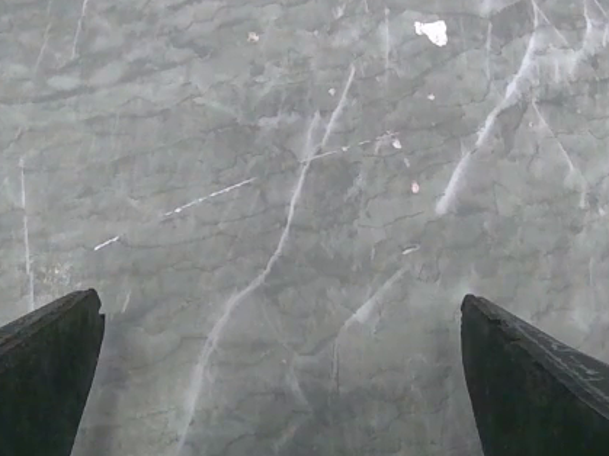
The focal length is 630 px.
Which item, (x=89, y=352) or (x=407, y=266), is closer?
(x=89, y=352)

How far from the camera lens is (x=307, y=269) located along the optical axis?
0.185 m

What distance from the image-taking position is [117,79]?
0.200 m

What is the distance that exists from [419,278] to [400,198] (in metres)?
0.026

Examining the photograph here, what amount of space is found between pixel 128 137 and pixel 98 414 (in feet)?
0.271

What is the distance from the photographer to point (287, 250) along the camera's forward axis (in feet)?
0.610

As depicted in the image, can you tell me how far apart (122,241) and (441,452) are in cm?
10.7

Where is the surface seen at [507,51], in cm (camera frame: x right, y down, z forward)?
(7.2, -6.2, 22.2)

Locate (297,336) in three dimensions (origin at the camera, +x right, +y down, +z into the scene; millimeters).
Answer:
(-2, 31, 177)

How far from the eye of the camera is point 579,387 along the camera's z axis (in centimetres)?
8.9

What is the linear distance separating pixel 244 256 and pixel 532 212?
92mm

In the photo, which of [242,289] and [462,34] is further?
[462,34]

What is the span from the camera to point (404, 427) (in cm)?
17.1

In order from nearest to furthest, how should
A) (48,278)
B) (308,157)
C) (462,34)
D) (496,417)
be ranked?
1. (496,417)
2. (48,278)
3. (308,157)
4. (462,34)

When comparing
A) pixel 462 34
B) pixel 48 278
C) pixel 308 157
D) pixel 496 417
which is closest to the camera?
pixel 496 417

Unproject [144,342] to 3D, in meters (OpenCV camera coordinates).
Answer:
(-0.044, 0.031, 0.172)

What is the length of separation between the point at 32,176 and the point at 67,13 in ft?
0.196

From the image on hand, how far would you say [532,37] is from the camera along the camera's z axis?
0.225 metres

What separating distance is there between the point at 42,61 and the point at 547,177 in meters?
0.167

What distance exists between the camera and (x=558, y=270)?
193 millimetres

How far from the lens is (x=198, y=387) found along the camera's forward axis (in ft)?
0.555

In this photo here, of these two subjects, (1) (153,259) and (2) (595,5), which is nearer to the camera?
(1) (153,259)

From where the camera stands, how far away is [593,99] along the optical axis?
0.715 ft
